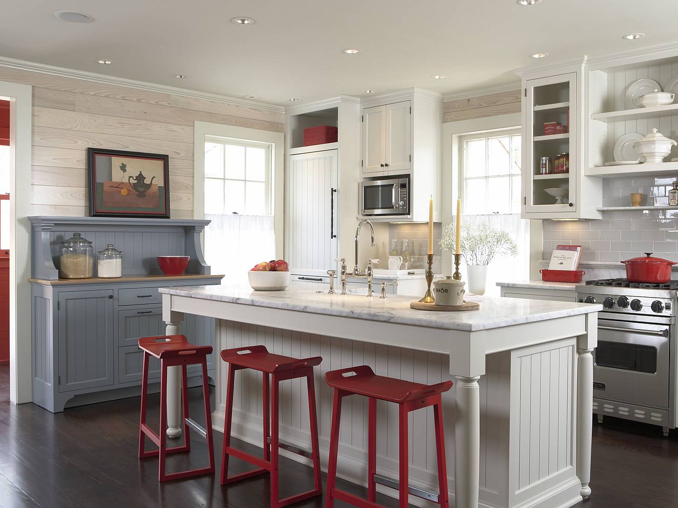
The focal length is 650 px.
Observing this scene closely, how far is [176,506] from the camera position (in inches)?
118

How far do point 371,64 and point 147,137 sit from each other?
207cm

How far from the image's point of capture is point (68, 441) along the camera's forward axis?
3971mm

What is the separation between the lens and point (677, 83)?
15.0 feet

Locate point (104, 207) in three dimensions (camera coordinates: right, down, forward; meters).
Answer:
(-1.90, -0.38, 5.33)

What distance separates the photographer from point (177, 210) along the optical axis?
19.2 ft

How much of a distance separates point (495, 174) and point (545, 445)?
3204mm

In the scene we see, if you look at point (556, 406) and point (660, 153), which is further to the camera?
point (660, 153)

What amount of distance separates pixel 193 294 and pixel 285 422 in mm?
909

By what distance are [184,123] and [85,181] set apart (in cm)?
107

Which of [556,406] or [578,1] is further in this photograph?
[578,1]

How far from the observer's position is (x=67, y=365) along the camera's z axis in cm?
473

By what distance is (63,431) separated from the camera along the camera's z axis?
13.7 ft

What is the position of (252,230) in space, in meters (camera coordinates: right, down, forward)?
(-0.85, -0.23, 6.44)

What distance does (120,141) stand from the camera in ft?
18.1

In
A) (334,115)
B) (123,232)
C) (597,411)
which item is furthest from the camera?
(334,115)

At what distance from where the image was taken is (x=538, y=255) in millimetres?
5344

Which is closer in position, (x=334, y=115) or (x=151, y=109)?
(x=151, y=109)

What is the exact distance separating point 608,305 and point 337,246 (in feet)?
8.42

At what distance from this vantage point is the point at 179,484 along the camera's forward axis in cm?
328

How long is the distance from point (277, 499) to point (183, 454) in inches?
38.9

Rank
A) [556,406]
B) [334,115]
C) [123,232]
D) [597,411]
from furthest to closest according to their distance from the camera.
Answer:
1. [334,115]
2. [123,232]
3. [597,411]
4. [556,406]

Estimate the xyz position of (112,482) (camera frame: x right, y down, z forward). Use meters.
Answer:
(-1.13, 1.15, 3.29)
